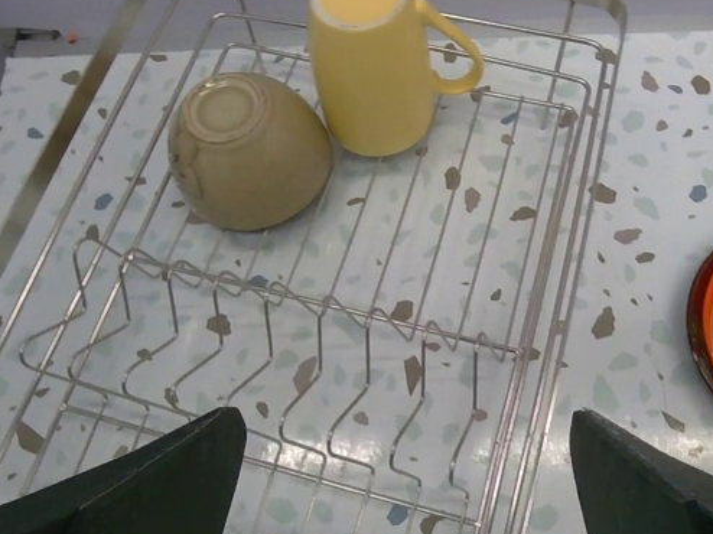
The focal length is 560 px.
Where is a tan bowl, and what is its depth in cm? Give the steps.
Pixel: (247, 149)
Edge pixels: (182, 190), (311, 108)
Size in the image = √((311 - 182)² + (190 - 108)²) = 153 px
True size ≈ 10.1 cm
Distance = focal length · true size / size in the image = 560 · 10.1 / 153 = 37.0 cm
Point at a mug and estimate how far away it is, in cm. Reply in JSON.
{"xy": [377, 65], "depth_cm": 32.6}
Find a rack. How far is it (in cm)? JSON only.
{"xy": [344, 357], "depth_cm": 38.8}
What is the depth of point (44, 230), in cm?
42.7
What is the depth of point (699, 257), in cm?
40.1
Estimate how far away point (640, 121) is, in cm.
43.6
